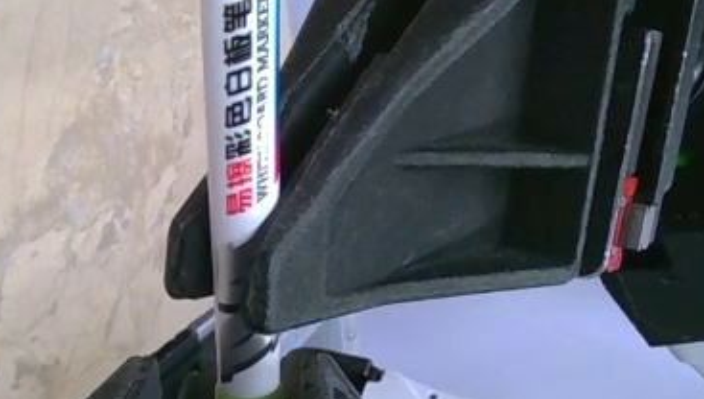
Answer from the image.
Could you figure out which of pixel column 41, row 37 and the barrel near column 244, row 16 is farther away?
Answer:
pixel column 41, row 37
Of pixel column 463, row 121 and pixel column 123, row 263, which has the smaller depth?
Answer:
pixel column 463, row 121
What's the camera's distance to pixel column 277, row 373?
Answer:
0.129 meters
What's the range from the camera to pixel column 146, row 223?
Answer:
0.556 meters
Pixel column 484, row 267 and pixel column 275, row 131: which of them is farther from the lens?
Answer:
pixel column 484, row 267
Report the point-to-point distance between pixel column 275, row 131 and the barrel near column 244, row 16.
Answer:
0.017 meters
